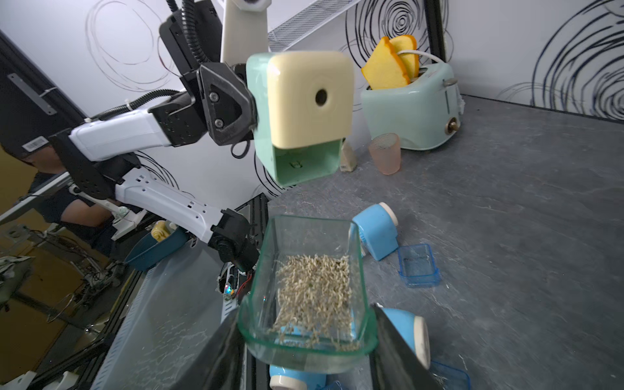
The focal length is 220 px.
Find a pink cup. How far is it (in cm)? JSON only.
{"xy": [384, 154], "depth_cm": 52.8}
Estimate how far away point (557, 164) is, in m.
0.382
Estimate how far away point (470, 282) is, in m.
0.319
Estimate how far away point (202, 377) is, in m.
0.060
